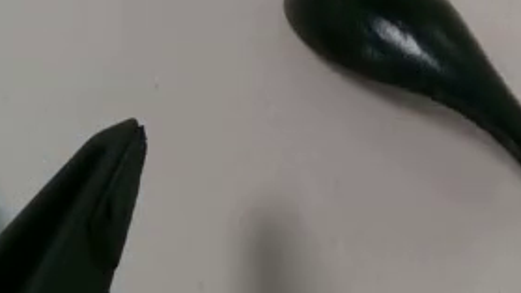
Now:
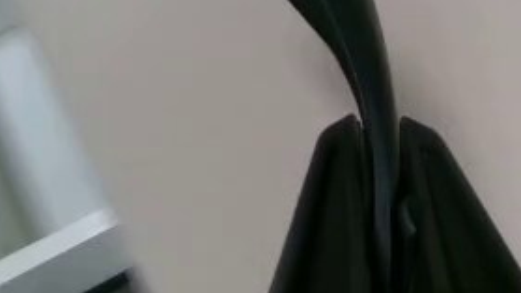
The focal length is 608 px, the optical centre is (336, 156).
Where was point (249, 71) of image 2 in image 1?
[174, 102]
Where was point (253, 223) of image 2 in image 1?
[195, 264]
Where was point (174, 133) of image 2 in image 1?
hidden
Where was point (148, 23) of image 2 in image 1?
[62, 65]
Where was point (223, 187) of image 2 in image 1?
[160, 230]
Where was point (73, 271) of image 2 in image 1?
out of view
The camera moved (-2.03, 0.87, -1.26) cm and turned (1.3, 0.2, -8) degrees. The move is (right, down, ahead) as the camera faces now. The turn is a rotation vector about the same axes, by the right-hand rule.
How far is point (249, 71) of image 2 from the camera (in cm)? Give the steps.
Same point in image 1: (174, 102)
Lens distortion: small
With the camera's turn undone = (174, 102) rotated by (-1.3, -0.2, 8) degrees = (180, 94)
Parallax in x = 180 - 249 = -69 px
Pixels from centre = 180 - 336 = -156 px
Depth = (focal length * move right - pixels from centre * move ahead) / parallax = (608 * (-2.03) - (-156) * (-1.26)) / (-69) = (-1234.24 - 196.56) / (-69) = -1430.8 / (-69) = 20.7 cm
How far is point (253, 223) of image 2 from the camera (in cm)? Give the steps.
Same point in image 1: (195, 264)
Lens distortion: small
With the camera's turn undone = (195, 264) rotated by (-1.3, -0.2, 8) degrees = (178, 257)
Parallax in x = 178 - 253 = -75 px
Pixels from centre = 178 - 336 = -158 px
Depth = (focal length * move right - pixels from centre * move ahead) / parallax = (608 * (-2.03) - (-158) * (-1.26)) / (-75) = (-1234.24 - 199.08) / (-75) = -1433.32 / (-75) = 19.1 cm
